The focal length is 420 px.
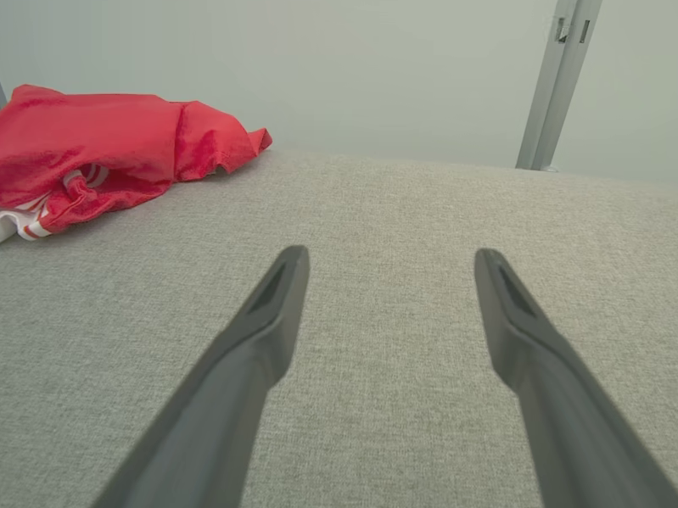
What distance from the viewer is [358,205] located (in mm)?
352

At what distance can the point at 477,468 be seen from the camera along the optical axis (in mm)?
181

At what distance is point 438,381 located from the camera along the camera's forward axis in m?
0.213

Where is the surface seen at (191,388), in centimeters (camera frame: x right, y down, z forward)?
(-2.4, 2.2, 7.1)

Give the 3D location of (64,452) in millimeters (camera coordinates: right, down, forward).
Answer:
(-120, 87, 192)

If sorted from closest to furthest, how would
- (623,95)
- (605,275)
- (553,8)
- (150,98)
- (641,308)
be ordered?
(641,308) → (605,275) → (150,98) → (553,8) → (623,95)

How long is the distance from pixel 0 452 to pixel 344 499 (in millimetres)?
154

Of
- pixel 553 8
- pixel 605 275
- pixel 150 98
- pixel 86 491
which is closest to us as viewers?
pixel 86 491

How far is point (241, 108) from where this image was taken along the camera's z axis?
75.9 centimetres

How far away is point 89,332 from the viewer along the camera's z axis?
244 mm

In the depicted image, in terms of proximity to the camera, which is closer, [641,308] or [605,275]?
[641,308]

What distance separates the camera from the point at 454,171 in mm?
432

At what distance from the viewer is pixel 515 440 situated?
7.46 inches

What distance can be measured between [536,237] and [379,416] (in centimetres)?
20.0

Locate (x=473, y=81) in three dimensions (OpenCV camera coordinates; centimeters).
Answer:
(23.0, -29.6, 68.1)

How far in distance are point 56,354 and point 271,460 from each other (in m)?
0.134

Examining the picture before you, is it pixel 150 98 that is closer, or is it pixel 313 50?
pixel 150 98

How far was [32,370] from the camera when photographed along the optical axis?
0.225 metres

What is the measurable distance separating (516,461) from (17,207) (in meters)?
0.359

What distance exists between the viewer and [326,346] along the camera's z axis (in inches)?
9.13

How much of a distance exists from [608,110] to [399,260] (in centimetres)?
64.8

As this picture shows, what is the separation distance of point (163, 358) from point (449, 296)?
16.8cm

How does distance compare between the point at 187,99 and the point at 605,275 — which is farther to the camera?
the point at 187,99
